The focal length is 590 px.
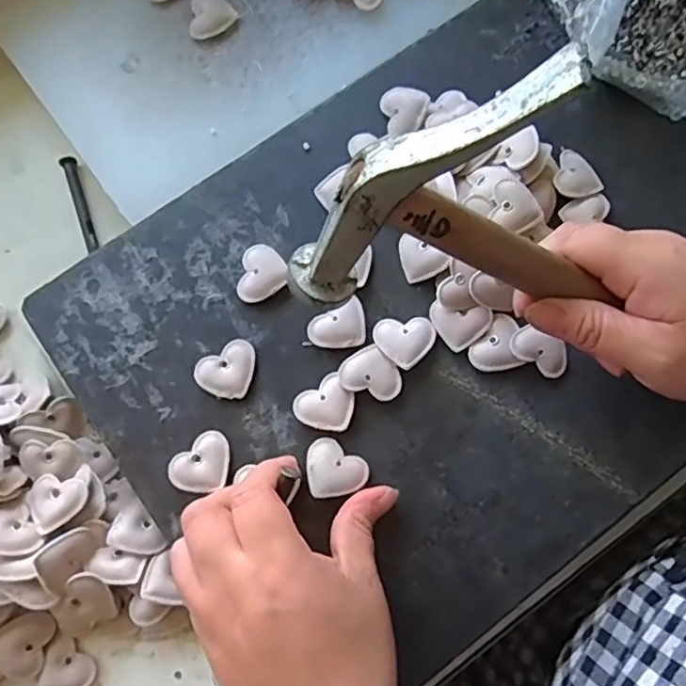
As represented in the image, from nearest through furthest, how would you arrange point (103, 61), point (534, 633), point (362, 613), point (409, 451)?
point (362, 613) < point (409, 451) < point (534, 633) < point (103, 61)

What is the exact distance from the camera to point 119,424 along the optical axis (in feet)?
1.097

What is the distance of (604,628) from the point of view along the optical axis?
0.285 m

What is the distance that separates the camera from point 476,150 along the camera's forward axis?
0.192 meters

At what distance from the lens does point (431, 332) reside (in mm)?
329

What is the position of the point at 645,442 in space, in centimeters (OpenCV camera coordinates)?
(16.4, 5.4, 30.8)

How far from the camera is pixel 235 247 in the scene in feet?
1.162

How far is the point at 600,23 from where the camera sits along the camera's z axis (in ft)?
1.108

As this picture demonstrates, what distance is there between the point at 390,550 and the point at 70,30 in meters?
0.379

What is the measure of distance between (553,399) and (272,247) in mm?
184

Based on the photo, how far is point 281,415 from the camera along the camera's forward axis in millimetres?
329

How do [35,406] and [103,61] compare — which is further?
[103,61]

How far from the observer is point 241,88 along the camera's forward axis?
382 millimetres

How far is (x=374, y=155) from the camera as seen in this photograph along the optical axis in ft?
0.693

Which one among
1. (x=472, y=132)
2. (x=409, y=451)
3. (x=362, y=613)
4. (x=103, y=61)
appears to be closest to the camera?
(x=472, y=132)

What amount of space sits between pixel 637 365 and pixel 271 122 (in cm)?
25.9

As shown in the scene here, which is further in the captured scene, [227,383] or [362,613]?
[227,383]

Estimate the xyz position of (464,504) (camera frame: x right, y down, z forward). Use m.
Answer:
(0.065, 0.087, 0.311)

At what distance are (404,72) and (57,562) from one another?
1.122 ft

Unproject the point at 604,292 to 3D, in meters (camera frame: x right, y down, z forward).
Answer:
(0.118, -0.023, 0.258)

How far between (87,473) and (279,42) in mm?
288

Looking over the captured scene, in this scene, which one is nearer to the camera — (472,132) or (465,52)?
(472,132)

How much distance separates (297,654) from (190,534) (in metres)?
0.070
